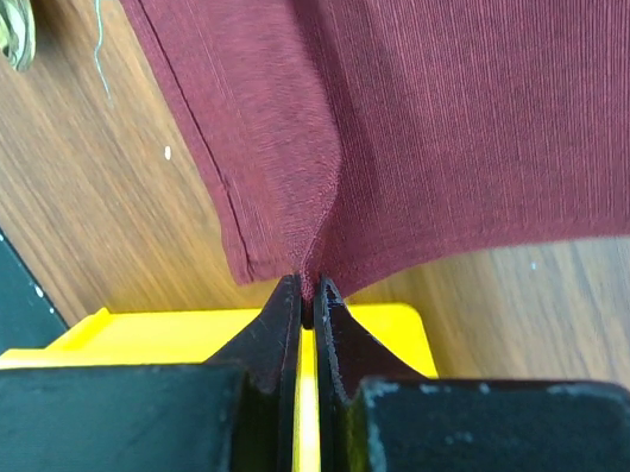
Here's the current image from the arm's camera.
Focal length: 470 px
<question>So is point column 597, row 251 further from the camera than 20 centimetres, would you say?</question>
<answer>no</answer>
